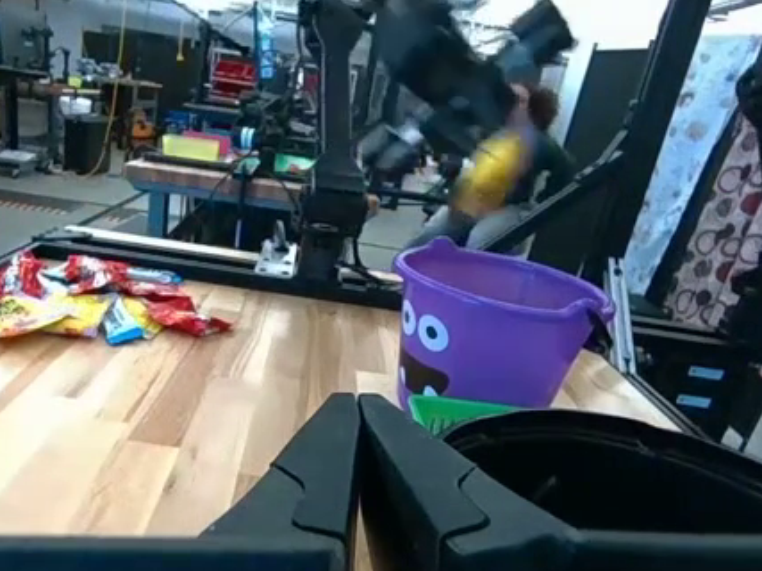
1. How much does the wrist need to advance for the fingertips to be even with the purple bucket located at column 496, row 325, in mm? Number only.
265
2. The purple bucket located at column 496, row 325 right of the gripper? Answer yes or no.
yes
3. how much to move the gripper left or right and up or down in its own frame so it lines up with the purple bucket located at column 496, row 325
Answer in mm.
right: 114 / down: 78
